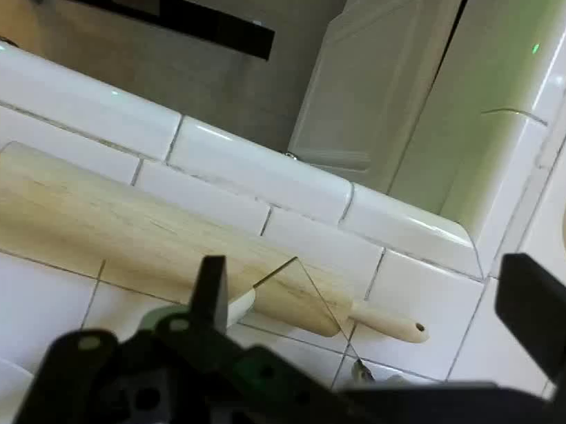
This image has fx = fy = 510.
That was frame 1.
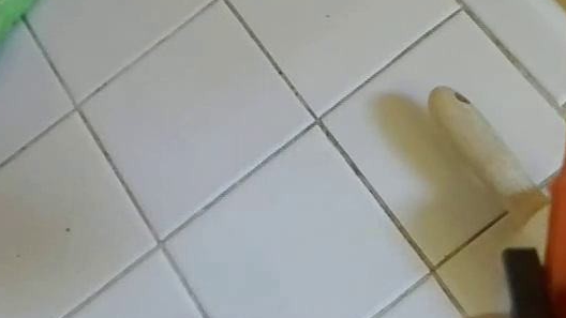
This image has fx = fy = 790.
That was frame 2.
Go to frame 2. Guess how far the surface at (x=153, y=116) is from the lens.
Looks like 49.5 cm.
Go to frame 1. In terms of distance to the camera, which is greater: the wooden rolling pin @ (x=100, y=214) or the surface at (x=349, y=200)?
The more distant is the surface at (x=349, y=200).
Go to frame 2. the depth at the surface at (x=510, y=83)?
It's about 41.1 cm away.
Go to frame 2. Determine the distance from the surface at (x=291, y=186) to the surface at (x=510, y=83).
They're about 13.3 cm apart.
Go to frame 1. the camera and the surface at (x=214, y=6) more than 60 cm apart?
Yes.
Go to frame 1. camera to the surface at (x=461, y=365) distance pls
Approximately 49.2 cm.
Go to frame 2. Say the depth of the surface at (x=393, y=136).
The depth is 42.7 cm.
